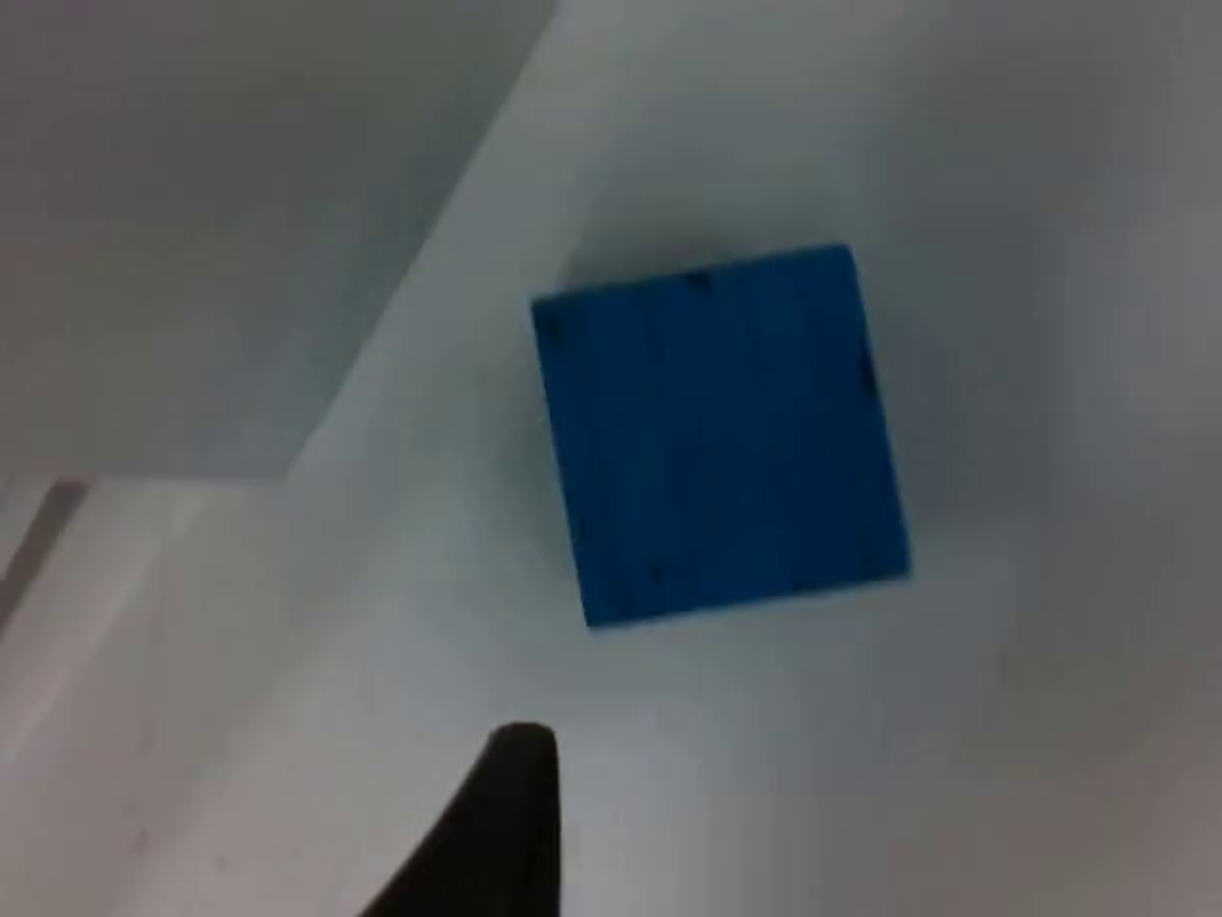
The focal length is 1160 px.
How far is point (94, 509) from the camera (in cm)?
22.5
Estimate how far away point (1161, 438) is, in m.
0.222
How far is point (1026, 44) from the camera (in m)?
0.226
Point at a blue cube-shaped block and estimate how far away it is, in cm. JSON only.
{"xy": [718, 428], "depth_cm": 17.3}
